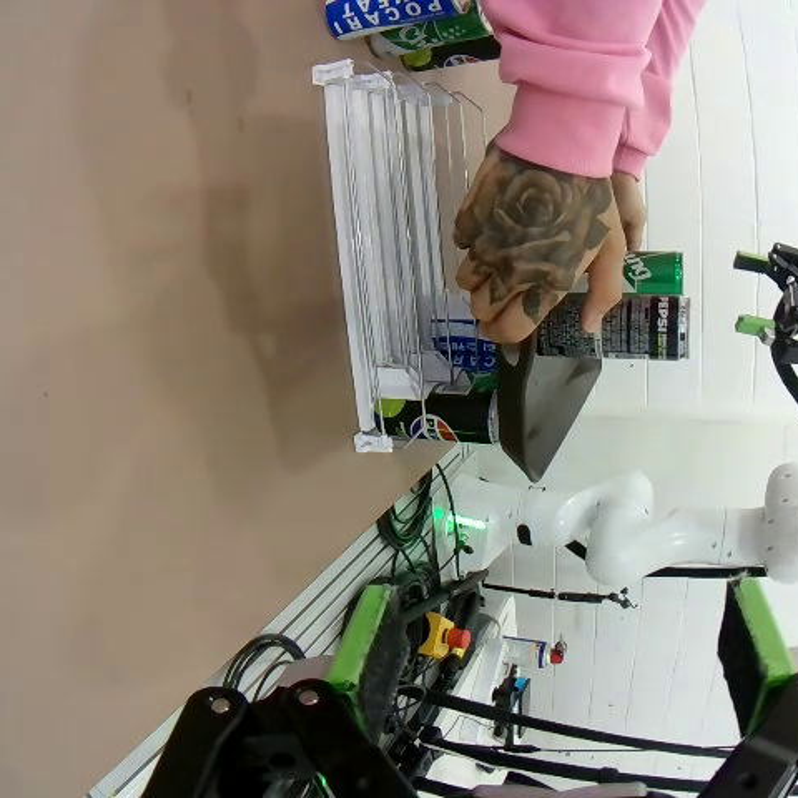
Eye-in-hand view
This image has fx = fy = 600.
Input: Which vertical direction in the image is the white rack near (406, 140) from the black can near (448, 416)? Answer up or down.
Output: Up.
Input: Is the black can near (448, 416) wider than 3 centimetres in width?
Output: Yep.
